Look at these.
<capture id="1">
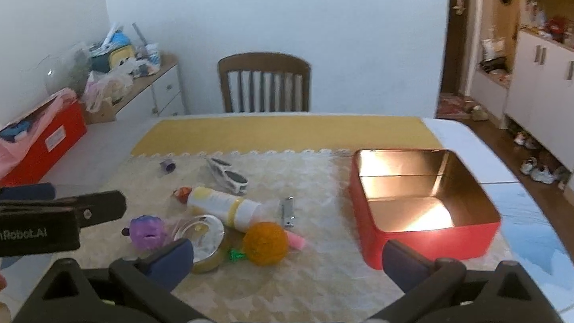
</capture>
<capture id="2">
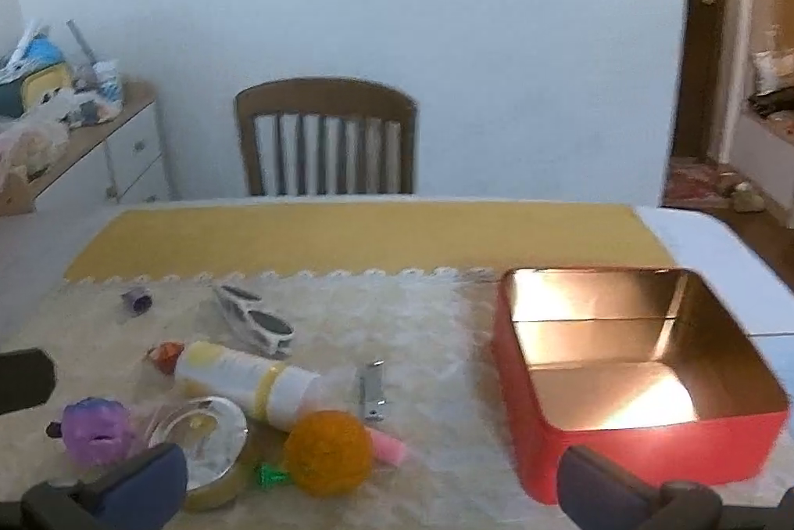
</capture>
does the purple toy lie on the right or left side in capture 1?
Left

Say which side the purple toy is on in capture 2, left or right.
Left

